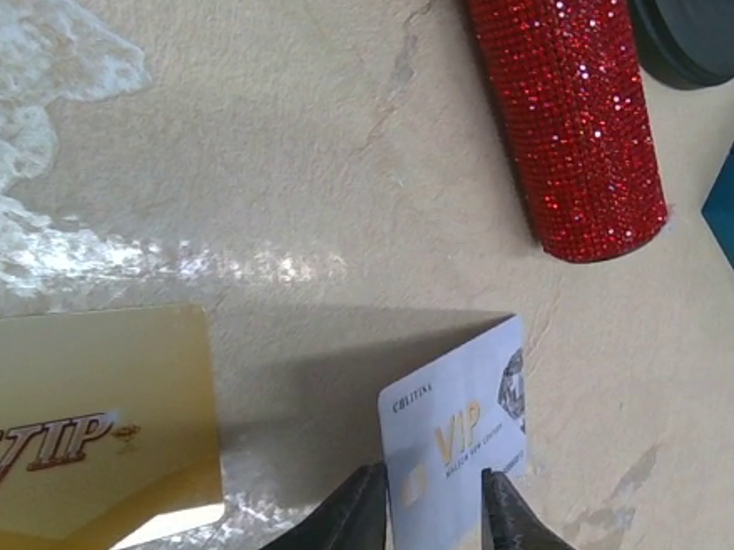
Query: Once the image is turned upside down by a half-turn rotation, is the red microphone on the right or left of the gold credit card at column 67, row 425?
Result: left
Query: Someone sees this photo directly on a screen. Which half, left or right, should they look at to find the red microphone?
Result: right
